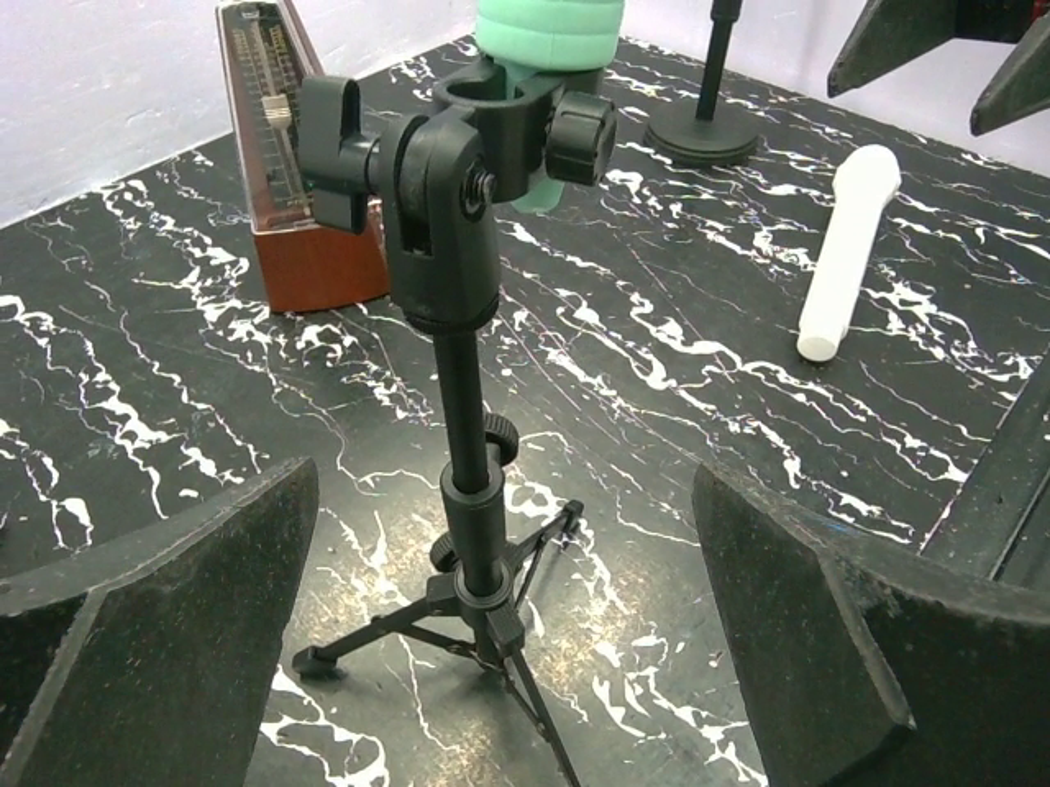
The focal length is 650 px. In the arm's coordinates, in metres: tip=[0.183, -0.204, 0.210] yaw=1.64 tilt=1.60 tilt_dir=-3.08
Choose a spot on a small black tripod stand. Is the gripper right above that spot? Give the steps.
Small black tripod stand: pixel (468, 492)
Going straight down, the gripper lands at: (509, 656)
Error right in the picture ≈ -0.011 m
Error up in the picture ≈ 0.018 m
Picture right, in the arm's axes = (cos(yaw), sin(yaw)) = (cos(1.64), sin(1.64)) = (-0.069, 0.998)
Picture up, in the arm's axes = (-sin(yaw), cos(yaw)) = (-0.998, -0.069)
Move = error right * picture right + error up * picture up = -0.011 * (-0.069, 0.998) + 0.018 * (-0.998, -0.069) = (-0.017, -0.012) m
Goal = tip + move = (0.183, -0.204) + (-0.017, -0.012) = (0.166, -0.216) m
Length of the move = sqrt((-0.017)^2 + (-0.012)^2) = 0.021 m
Lined up (within 0.02 m)? 0.021 >= 0.02, so no
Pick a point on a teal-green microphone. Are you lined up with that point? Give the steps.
Teal-green microphone: pixel (550, 25)
Going straight down, the gripper lands at: (509, 656)
Error right in the picture ≈ 0.010 m
Error up in the picture ≈ 0.057 m
Picture right, in the arm's axes = (cos(yaw), sin(yaw)) = (cos(1.64), sin(1.64)) = (-0.069, 0.998)
Picture up, in the arm's axes = (-sin(yaw), cos(yaw)) = (-0.998, -0.069)
Move = error right * picture right + error up * picture up = 0.010 * (-0.069, 0.998) + 0.057 * (-0.998, -0.069) = (-0.058, 0.006) m
Goal = tip + move = (0.183, -0.204) + (-0.058, 0.006) = (0.125, -0.198) m
Length of the move = sqrt((-0.058)^2 + 0.006^2) = 0.058 m
Lined up (within 0.02 m)? 0.058 >= 0.02, so no
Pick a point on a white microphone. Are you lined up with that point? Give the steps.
White microphone: pixel (845, 246)
Going straight down, the gripper lands at: (509, 656)
Error right in the picture ≈ 0.247 m
Error up in the picture ≈ 0.309 m
Picture right, in the arm's axes = (cos(yaw), sin(yaw)) = (cos(1.64), sin(1.64)) = (-0.069, 0.998)
Picture up, in the arm's axes = (-sin(yaw), cos(yaw)) = (-0.998, -0.069)
Move = error right * picture right + error up * picture up = 0.247 * (-0.069, 0.998) + 0.309 * (-0.998, -0.069) = (-0.325, 0.225) m
Goal = tip + move = (0.183, -0.204) + (-0.325, 0.225) = (-0.142, 0.021) m
Length of the move = sqrt((-0.325)^2 + 0.225^2) = 0.395 m
Lined up (within 0.02 m)? 0.395 >= 0.02, so no
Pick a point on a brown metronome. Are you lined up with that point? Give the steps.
Brown metronome: pixel (287, 181)
Going straight down, the gripper lands at: (509, 656)
Error right in the picture ≈ -0.148 m
Error up in the picture ≈ 0.307 m
Picture right, in the arm's axes = (cos(yaw), sin(yaw)) = (cos(1.64), sin(1.64)) = (-0.069, 0.998)
Picture up, in the arm's axes = (-sin(yaw), cos(yaw)) = (-0.998, -0.069)
Move = error right * picture right + error up * picture up = -0.148 * (-0.069, 0.998) + 0.307 * (-0.998, -0.069) = (-0.296, -0.169) m
Goal = tip + move = (0.183, -0.204) + (-0.296, -0.169) = (-0.113, -0.373) m
Length of the move = sqrt((-0.296)^2 + (-0.169)^2) = 0.341 m
Lined up (within 0.02 m)? 0.341 >= 0.02, so no
